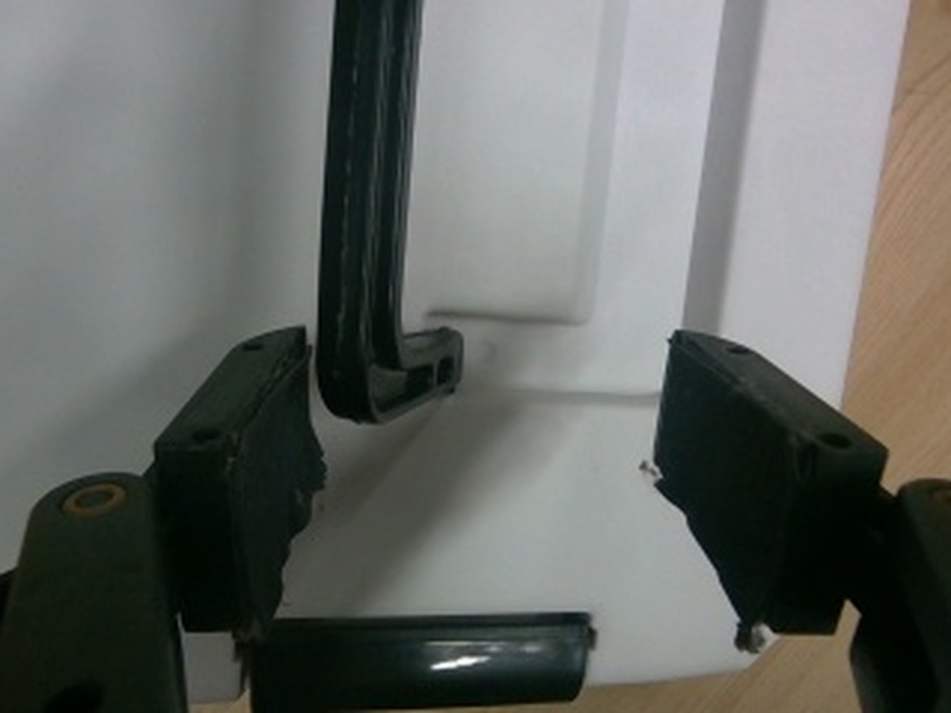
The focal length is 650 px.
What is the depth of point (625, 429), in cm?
13.7
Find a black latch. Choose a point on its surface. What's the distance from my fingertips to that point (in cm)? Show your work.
Where the fingertips would meet: pixel (483, 399), depth ≈ 11.4 cm
Black latch: pixel (423, 663), depth ≈ 12.8 cm
Ahead = object depth - fingertip depth = 12.8 - 11.4 = 1.4 cm
Right of the fingertips ≈ -1.1 cm
Down from the fingertips ≈ 5.4 cm
Straight-line distance = √(ahead² + right² + down²) = √(1.4² + (-1.1)² + 5.4²) = 5.7 cm
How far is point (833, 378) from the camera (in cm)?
14.0
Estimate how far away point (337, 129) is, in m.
0.074
